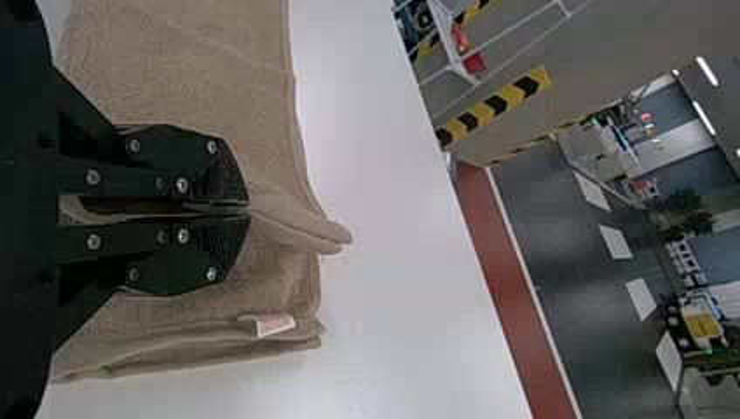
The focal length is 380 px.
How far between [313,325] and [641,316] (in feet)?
22.04

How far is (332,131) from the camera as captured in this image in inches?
16.22

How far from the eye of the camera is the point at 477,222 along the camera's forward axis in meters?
2.70

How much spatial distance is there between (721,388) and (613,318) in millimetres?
4435

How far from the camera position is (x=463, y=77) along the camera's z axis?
233.0 cm

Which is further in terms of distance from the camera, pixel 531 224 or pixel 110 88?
pixel 531 224

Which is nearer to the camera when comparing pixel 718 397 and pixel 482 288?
pixel 482 288

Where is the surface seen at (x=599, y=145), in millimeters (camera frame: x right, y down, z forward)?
(3966, -1101, 6670)

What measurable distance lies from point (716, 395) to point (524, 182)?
577.8 centimetres

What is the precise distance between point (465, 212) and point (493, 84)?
0.86 m

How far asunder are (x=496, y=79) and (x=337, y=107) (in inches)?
80.14

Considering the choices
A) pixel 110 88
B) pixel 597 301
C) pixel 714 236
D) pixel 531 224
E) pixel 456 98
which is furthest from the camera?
pixel 714 236

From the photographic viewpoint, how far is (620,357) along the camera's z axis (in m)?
3.89

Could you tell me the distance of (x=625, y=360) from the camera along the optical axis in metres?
3.97

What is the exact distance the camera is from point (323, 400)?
0.899 ft

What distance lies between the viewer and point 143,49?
27.2 cm

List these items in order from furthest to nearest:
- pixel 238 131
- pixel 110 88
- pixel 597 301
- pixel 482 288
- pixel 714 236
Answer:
pixel 714 236
pixel 597 301
pixel 482 288
pixel 238 131
pixel 110 88

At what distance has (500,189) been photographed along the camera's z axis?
3325mm

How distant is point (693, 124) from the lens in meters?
9.16

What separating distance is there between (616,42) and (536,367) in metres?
1.95

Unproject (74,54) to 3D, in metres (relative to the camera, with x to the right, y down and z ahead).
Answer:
(-0.188, -0.096, 0.235)

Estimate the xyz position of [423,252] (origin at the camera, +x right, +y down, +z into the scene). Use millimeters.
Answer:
(56, 52, 449)

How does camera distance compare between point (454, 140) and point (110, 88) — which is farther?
point (454, 140)
